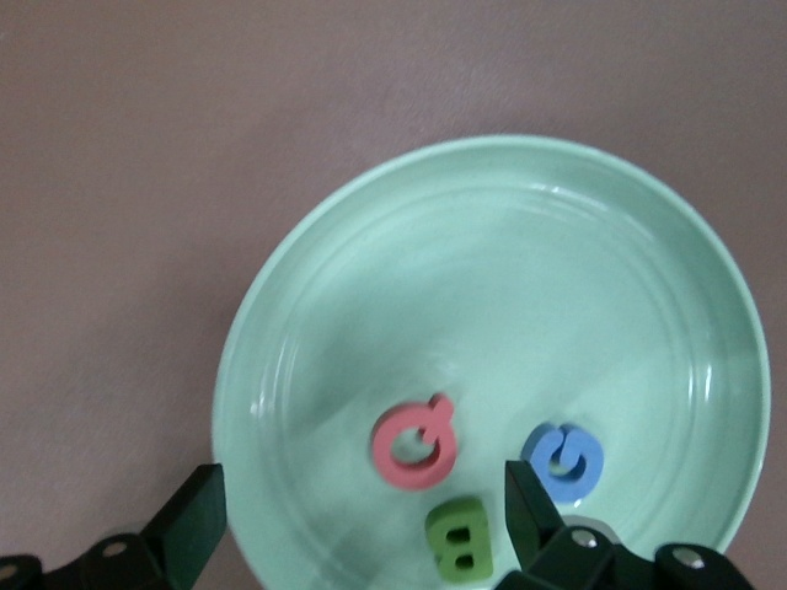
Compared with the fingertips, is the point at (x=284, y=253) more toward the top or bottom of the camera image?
The point at (x=284, y=253) is nearer the top of the camera image than the fingertips.
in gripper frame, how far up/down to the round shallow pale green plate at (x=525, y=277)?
The up/down offset of the round shallow pale green plate at (x=525, y=277) from the tool axis, in the gripper's own frame, is 6.5 centimetres up.
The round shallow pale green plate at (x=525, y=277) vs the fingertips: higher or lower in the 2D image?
In the 2D image, the round shallow pale green plate at (x=525, y=277) appears higher than the fingertips.
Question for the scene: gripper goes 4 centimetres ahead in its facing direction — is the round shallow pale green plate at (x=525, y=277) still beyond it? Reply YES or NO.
NO
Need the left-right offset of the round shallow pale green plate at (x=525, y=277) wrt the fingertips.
6.1 centimetres right to line up with the round shallow pale green plate at (x=525, y=277).
